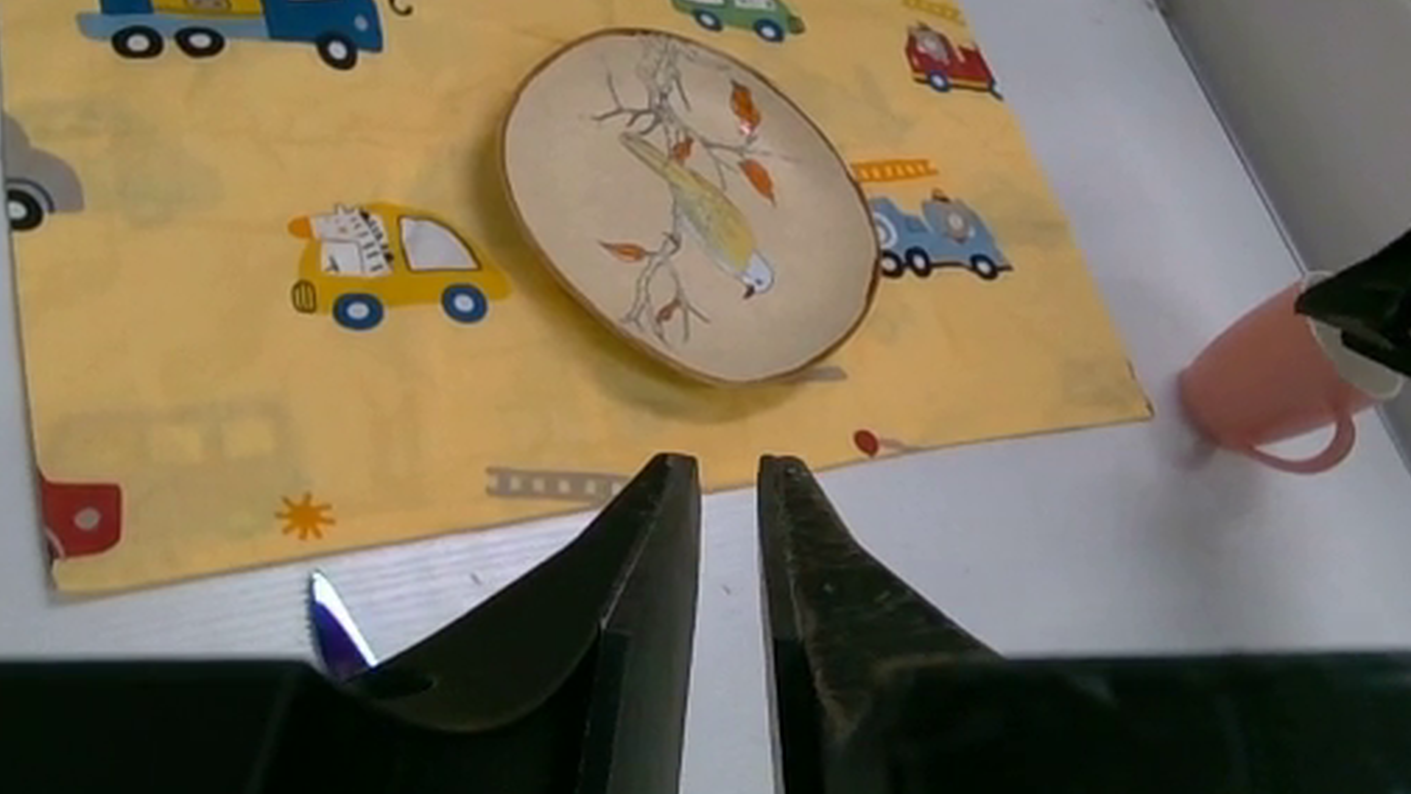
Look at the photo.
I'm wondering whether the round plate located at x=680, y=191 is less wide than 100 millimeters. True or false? false
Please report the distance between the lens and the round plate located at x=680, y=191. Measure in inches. 21.2 inches
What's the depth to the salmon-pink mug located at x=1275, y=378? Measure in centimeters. 61.9 centimeters
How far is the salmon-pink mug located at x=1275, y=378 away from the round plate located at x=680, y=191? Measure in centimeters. 35.4 centimeters
